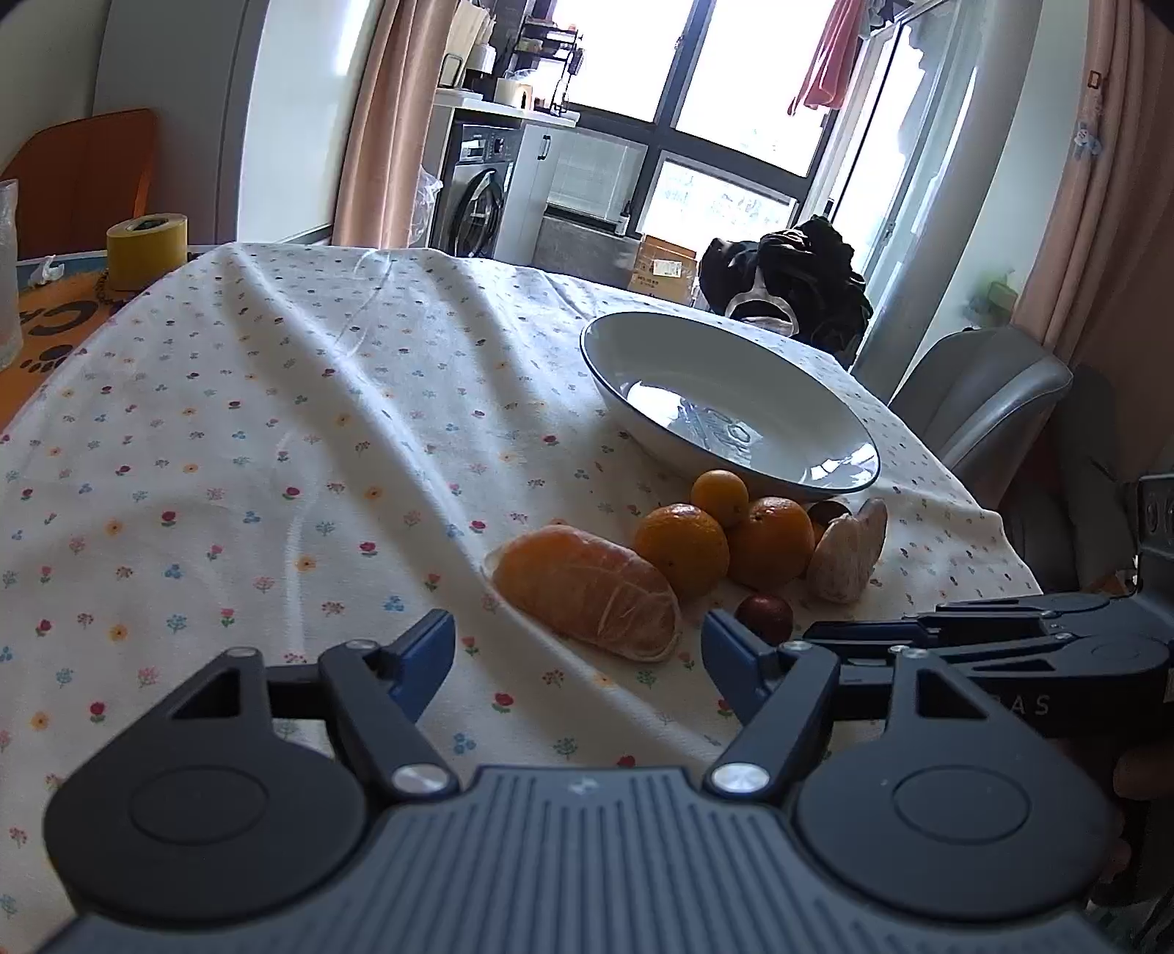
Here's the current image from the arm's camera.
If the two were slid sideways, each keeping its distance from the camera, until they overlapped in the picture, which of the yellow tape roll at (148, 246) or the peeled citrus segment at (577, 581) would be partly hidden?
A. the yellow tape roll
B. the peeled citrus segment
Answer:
A. the yellow tape roll
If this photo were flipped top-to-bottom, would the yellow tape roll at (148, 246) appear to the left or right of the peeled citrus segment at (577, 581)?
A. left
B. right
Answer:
A. left
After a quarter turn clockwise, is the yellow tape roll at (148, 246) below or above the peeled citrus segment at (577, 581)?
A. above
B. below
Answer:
A. above
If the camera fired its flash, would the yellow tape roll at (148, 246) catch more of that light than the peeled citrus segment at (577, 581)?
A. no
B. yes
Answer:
A. no
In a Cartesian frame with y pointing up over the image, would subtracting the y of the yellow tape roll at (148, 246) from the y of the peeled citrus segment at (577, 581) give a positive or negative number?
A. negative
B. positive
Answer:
A. negative
